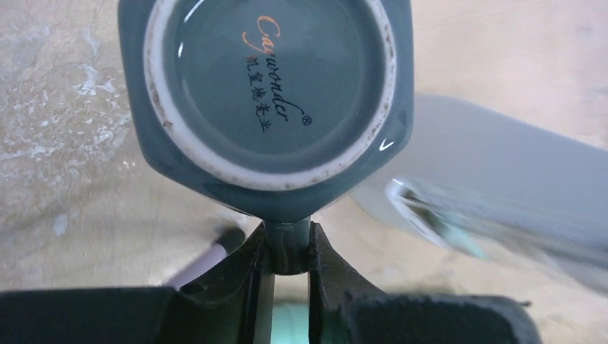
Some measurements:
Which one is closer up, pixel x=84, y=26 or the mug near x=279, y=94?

the mug near x=279, y=94

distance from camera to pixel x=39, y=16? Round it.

19 centimeters

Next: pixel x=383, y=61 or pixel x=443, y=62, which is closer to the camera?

pixel x=383, y=61

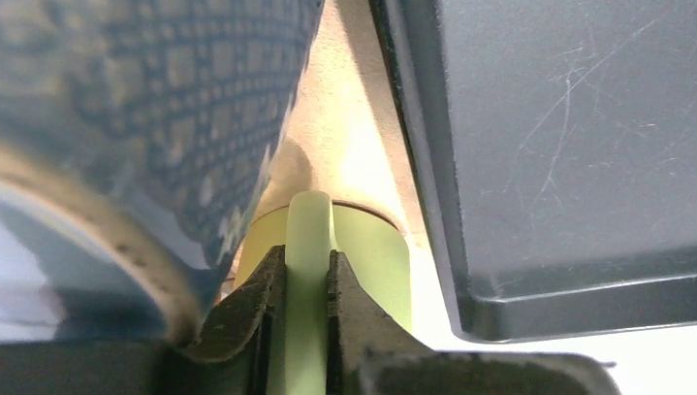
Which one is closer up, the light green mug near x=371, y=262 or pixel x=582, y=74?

pixel x=582, y=74

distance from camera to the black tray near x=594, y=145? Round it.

15 centimeters

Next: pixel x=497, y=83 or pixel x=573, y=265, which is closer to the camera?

pixel x=497, y=83

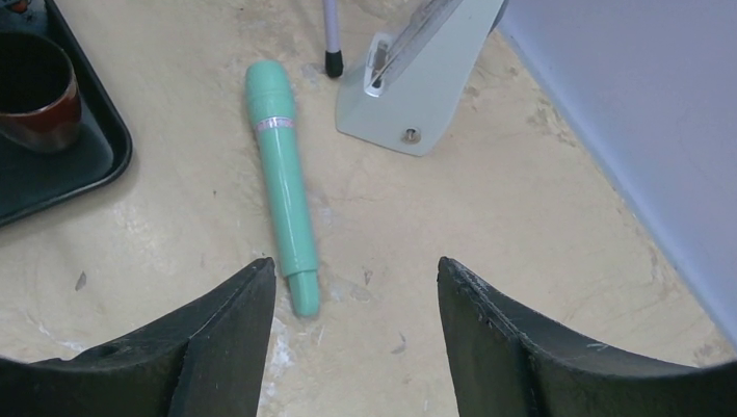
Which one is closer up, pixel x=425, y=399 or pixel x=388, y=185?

pixel x=425, y=399

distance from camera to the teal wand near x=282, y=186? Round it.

39 centimeters

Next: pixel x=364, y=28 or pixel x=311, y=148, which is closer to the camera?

pixel x=311, y=148

